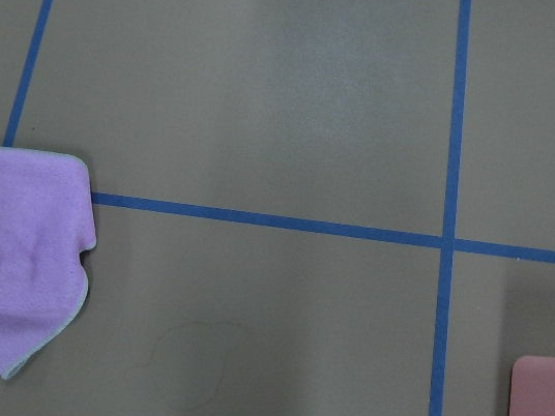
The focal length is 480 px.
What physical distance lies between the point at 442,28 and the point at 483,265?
0.215 m

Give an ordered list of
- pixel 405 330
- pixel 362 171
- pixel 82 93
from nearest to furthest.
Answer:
1. pixel 405 330
2. pixel 362 171
3. pixel 82 93

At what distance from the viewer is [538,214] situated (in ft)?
1.315

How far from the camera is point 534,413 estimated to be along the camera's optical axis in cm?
32.4

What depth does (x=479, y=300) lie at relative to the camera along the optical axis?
39.0 cm

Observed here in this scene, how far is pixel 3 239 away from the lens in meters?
0.369

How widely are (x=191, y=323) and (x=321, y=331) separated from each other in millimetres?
108

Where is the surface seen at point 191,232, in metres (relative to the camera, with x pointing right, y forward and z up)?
(-0.075, 0.412, -0.021)

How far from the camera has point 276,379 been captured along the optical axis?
0.386 metres

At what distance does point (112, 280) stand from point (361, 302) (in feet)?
0.692

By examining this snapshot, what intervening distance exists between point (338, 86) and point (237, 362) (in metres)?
0.254

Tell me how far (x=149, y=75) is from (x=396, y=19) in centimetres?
23.3

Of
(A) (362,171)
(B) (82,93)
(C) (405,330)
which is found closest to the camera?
(C) (405,330)

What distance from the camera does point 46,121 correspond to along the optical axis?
17.23 inches

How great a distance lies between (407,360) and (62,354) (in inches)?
11.13

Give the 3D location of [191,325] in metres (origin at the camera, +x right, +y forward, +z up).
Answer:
(-0.072, 0.397, -0.098)

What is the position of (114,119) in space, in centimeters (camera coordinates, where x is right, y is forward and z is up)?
(-15.0, 43.5, 8.1)

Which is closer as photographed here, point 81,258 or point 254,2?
point 81,258

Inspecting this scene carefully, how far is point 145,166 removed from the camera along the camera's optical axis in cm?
42.5

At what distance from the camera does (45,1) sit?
46.2cm

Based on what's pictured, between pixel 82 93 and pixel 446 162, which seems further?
pixel 82 93

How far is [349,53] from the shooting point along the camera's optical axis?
436mm

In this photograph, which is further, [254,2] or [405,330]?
[254,2]
